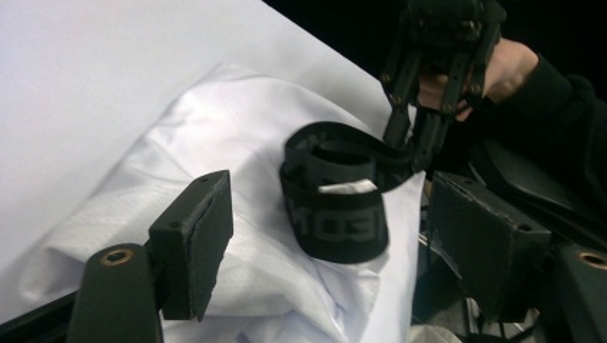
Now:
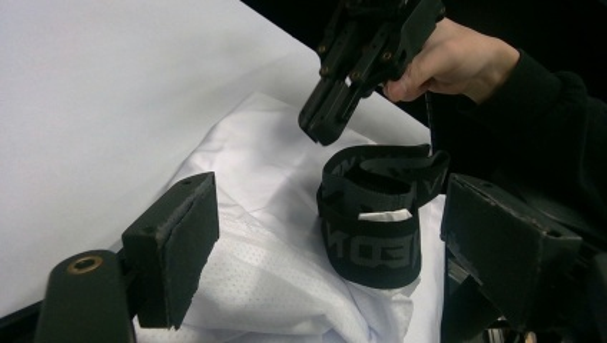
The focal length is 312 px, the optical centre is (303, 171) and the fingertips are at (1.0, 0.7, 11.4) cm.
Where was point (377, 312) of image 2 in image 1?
[344, 288]
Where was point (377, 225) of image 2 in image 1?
[340, 198]
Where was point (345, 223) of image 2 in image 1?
[308, 198]
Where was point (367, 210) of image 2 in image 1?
[328, 183]
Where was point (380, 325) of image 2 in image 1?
[347, 301]
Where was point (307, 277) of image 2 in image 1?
[268, 257]
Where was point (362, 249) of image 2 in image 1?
[327, 224]
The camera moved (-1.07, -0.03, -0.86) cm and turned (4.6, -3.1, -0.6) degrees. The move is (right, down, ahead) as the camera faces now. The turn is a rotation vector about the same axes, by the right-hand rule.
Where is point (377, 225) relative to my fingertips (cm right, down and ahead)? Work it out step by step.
Same point in image 1: (340, 198)
Lens distortion: small
With the camera's turn undone = (340, 198) rotated by (-4.6, 3.1, 0.6) degrees = (357, 224)
Parallax in x = 357 - 377 = -20 px
Pixels from centre = 357 - 303 = 54 px
Depth = (focal length * move right - pixels from centre * move ahead) / parallax = (312 * (-1.07) - 54 * (-0.86)) / (-20) = (-333.84 - (-46.44)) / (-20) = -287.4 / (-20) = 14.4 cm
Right of the camera = (x - centre x) * depth / focal length = (377 - 303) * 14.4 / 312 = 3.4 cm
Down from the camera = (y - centre y) * depth / focal length = (225 - 171) * 14.4 / 312 = 2.5 cm
From the fingertips = (right, down, depth) - fingertips = (3.4, 2.5, 14.4) - (1.0, 0.7, 11.4) = (2.4, 1.8, 3.0) cm
Between the fingers? no
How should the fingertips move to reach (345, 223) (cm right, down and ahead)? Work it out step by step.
Same point in image 1: (308, 198)
Lens distortion: small
With the camera's turn undone = (308, 198) rotated by (-4.6, 3.1, 0.6) degrees = (325, 224)
Parallax in x = 325 - 345 = -20 px
Pixels from centre = 325 - 303 = 22 px
Depth = (focal length * move right - pixels from centre * move ahead) / parallax = (312 * (-1.07) - 22 * (-0.86)) / (-20) = (-333.84 - (-18.92)) / (-20) = -314.92 / (-20) = 15.7 cm
Right of the camera = (x - centre x) * depth / focal length = (345 - 303) * 15.7 / 312 = 2.1 cm
Down from the camera = (y - centre y) * depth / focal length = (223 - 171) * 15.7 / 312 = 2.6 cm
From the fingertips = (right, down, depth) - fingertips = (2.1, 2.6, 15.7) - (1.0, 0.7, 11.4) = (1.1, 1.9, 4.3) cm
Between the fingers? no
